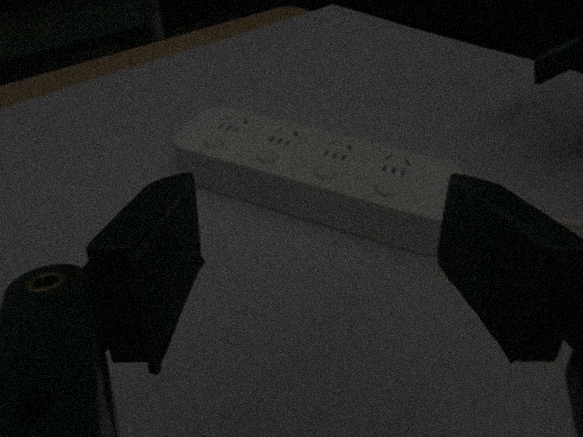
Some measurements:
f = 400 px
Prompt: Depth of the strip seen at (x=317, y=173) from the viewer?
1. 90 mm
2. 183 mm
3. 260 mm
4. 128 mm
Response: 3

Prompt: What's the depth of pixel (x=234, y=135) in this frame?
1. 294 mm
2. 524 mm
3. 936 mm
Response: 1

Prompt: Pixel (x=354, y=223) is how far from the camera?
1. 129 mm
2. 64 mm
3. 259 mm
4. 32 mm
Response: 3

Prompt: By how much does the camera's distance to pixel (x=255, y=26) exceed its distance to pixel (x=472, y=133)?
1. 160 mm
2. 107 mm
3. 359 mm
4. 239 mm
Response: 4

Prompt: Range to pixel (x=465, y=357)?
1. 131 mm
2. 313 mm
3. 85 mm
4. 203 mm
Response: 4

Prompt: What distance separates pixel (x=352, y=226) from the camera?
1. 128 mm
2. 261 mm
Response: 2

